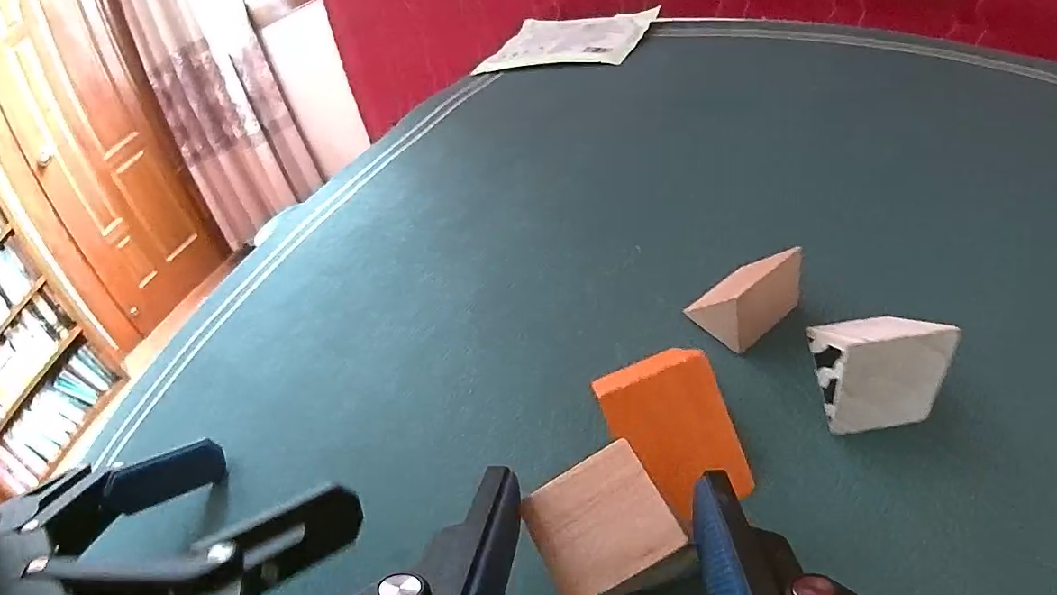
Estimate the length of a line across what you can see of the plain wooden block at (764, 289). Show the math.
Real size ≈ 3.7 cm
Edges: (711, 333), (801, 259)
Apparent size = sqrt((801 - 711)^2 + (333 - 259)^2) = 117 px
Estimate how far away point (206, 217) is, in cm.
191.2
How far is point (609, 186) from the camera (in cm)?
25.9
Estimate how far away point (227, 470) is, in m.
0.193
